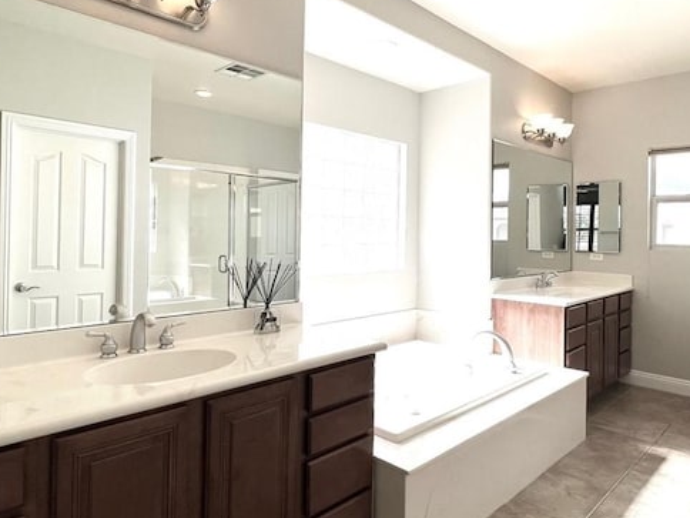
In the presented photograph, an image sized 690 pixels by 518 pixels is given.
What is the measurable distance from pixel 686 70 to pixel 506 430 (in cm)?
345

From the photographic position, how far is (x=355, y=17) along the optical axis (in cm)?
263

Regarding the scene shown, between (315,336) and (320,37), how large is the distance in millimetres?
1889

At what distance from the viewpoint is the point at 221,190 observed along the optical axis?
2090 millimetres

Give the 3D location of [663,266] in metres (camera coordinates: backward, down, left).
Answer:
(-4.01, 0.06, -2.72)

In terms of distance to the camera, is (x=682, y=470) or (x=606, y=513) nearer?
(x=606, y=513)

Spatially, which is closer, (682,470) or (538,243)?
(682,470)

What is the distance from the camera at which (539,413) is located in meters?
2.63

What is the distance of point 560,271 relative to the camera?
4.36 metres

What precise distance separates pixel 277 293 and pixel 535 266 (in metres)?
2.61

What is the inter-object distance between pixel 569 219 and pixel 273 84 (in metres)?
3.34

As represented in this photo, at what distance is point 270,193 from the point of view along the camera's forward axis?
7.38 feet

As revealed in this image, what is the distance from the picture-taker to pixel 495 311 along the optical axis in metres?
3.63

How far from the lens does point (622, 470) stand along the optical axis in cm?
272

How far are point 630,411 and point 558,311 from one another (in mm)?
1078

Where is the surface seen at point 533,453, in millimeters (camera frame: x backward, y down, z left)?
(-2594, 1027, -1009)

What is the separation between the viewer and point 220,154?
2.09m

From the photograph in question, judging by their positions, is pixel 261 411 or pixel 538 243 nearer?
pixel 261 411

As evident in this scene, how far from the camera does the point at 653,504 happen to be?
238cm

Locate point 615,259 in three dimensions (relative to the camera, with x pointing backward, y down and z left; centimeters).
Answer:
(-426, 0, -245)

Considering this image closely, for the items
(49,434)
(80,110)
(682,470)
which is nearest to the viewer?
(49,434)

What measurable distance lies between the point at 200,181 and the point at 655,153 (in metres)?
3.90

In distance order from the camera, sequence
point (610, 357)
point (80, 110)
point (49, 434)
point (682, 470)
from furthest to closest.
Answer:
point (610, 357), point (682, 470), point (80, 110), point (49, 434)
